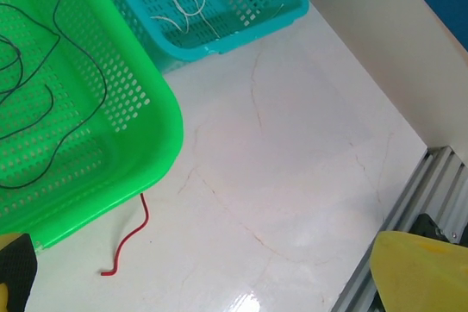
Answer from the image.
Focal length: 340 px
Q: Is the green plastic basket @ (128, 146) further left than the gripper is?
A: yes
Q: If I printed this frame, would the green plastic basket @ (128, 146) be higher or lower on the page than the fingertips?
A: higher
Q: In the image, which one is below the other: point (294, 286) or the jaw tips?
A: point (294, 286)
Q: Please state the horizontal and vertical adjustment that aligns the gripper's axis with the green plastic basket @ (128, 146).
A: left: 7.1 centimeters, then down: 9.3 centimeters
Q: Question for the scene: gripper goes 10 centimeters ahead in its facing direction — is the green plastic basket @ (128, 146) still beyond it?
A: yes
